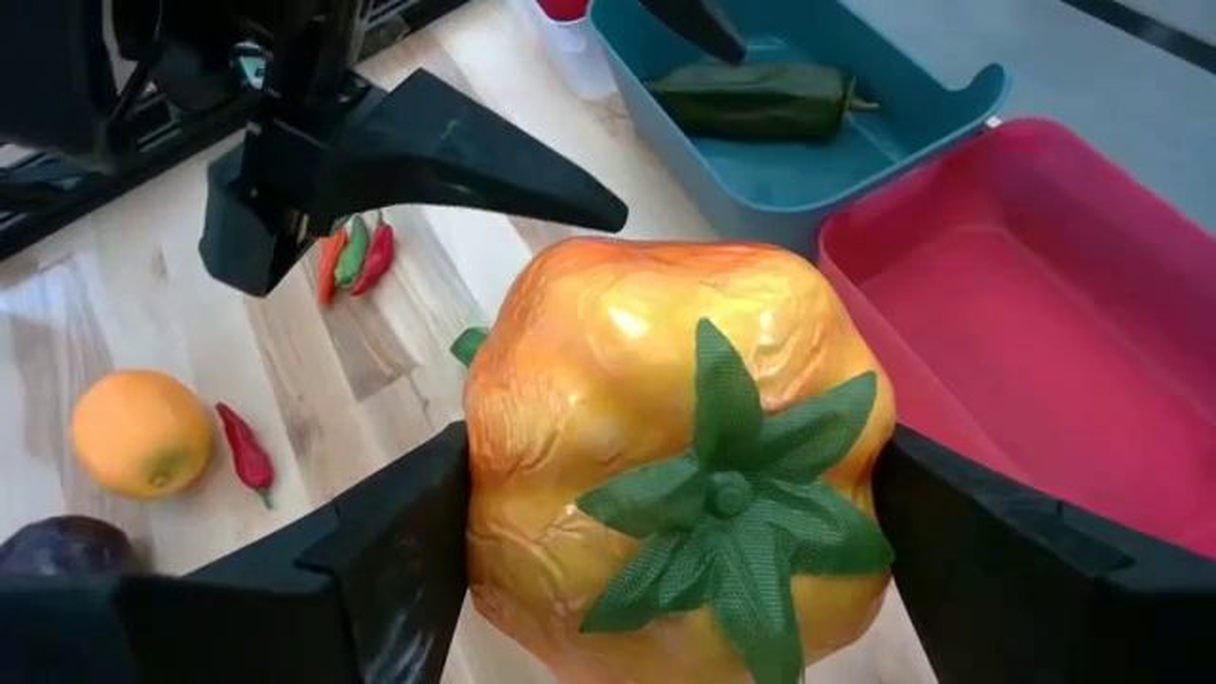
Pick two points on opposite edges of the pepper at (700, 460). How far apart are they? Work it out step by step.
Actual size ≈ 6.0 cm
Edge pixels: (470, 460), (876, 460)
Size in the image = 876 - 470 = 406 px
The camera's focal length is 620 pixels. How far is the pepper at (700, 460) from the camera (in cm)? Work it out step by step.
Distance from the camera = focal length · actual size / size in the image = 620 · 6.0 / 406 = 9.2 cm
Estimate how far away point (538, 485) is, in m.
0.08
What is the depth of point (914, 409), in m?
0.26
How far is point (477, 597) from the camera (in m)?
0.09
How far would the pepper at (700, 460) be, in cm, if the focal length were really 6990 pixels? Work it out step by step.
Distance from the camera = focal length · actual size / size in the image = 6990 · 6.0 / 406 = 103.3 cm
